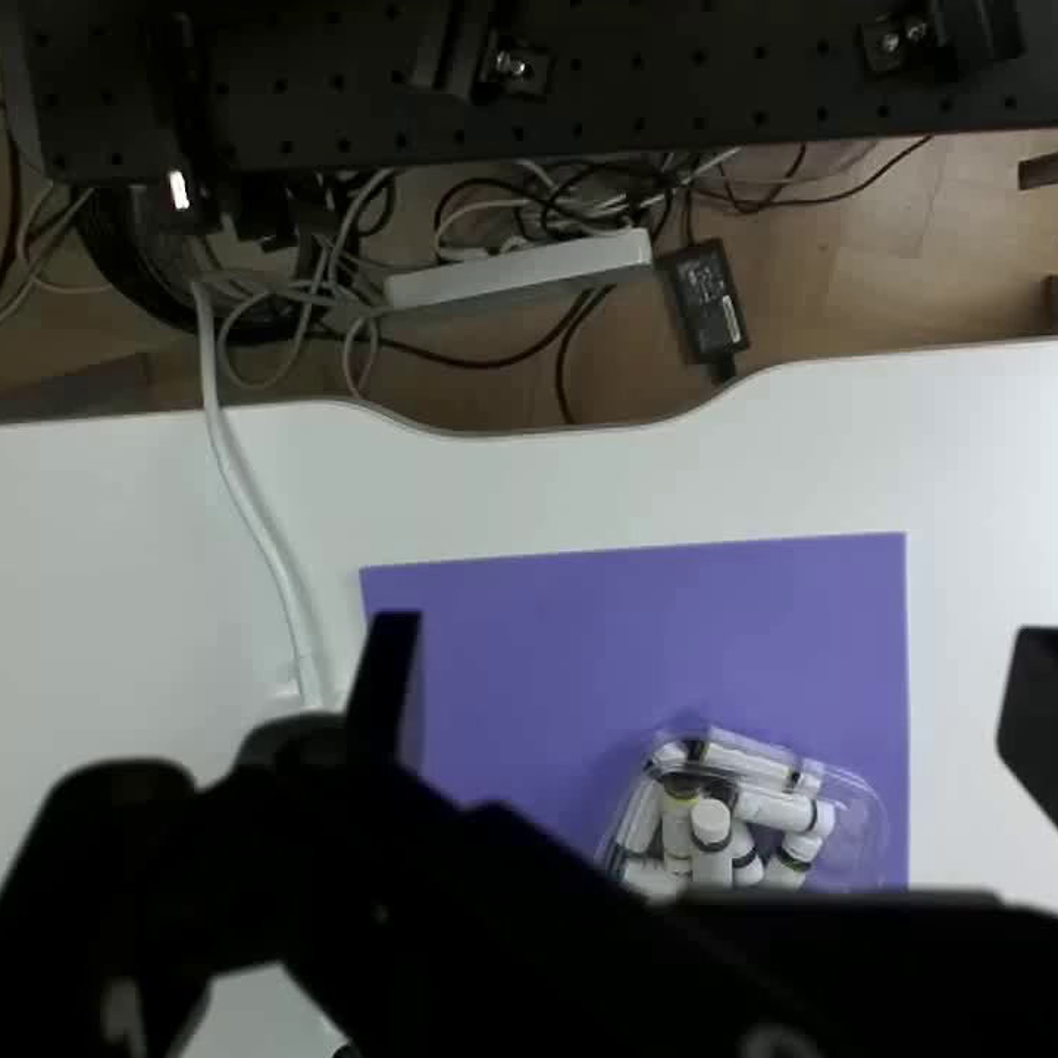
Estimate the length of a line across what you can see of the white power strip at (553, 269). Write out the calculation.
Physical size ≈ 30.8 cm
Edges: (389, 302), (651, 250)
Apparent size = sqrt((651 - 389)^2 + (302 - 250)^2) = 267 px
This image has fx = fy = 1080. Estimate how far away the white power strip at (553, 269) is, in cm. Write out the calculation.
Distance from the camera = focal length * physical size / apparent size = 1080 * 30.8 / 267 = 124.6 cm
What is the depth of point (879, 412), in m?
0.610
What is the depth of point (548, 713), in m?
0.674
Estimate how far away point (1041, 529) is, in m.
0.622
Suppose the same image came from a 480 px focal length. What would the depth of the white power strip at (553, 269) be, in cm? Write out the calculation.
Distance from the camera = focal length * physical size / apparent size = 480 * 30.8 / 267 = 55.4 cm
